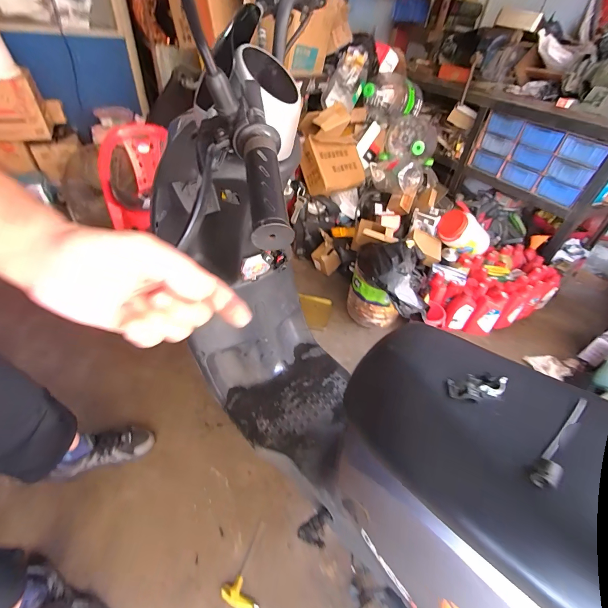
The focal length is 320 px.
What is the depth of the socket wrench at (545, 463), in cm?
34.8
